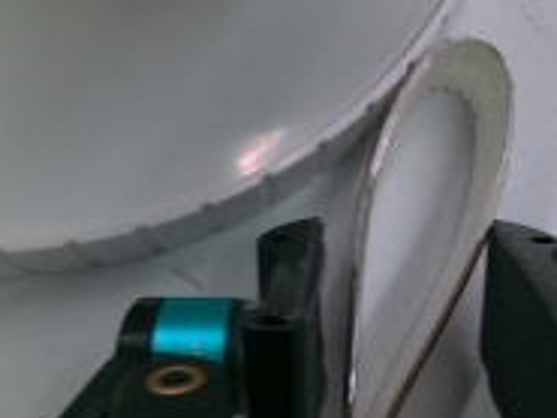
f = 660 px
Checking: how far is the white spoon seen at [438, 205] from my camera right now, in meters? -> 0.117
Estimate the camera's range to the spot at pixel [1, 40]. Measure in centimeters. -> 10.7
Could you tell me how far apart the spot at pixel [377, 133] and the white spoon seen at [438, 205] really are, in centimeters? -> 2.1
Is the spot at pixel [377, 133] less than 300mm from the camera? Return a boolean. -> True
